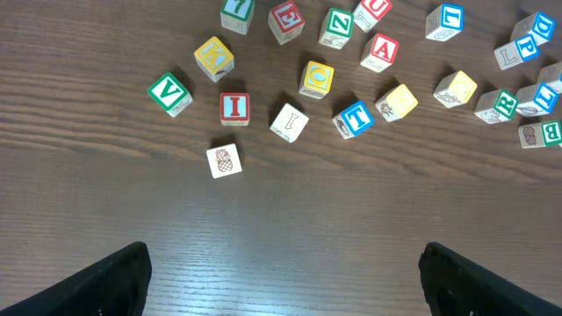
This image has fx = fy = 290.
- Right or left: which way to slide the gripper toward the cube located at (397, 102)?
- right
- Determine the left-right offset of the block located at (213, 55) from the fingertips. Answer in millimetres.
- 72 millimetres left
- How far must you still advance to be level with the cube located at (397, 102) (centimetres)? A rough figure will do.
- 25 centimetres
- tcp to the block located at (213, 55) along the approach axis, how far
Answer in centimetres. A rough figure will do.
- 24 centimetres
